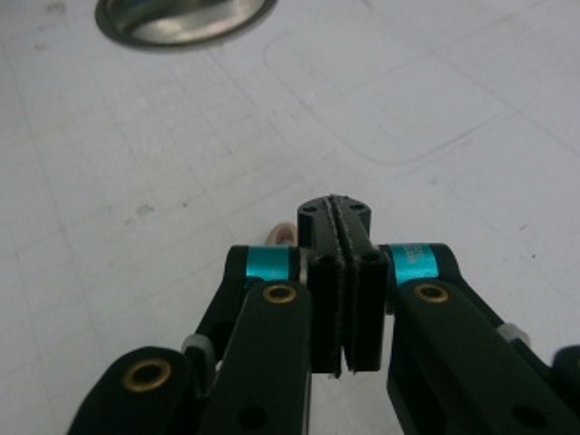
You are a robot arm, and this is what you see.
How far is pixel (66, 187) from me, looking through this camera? 21.4 centimetres
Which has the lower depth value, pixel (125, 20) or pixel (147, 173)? pixel (147, 173)
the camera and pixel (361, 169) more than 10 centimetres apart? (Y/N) Y
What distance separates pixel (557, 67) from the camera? 25.2 centimetres
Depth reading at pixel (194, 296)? 17.5 centimetres
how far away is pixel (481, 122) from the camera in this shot 22.8 centimetres
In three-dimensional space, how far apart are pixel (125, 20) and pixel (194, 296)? 23.8 centimetres
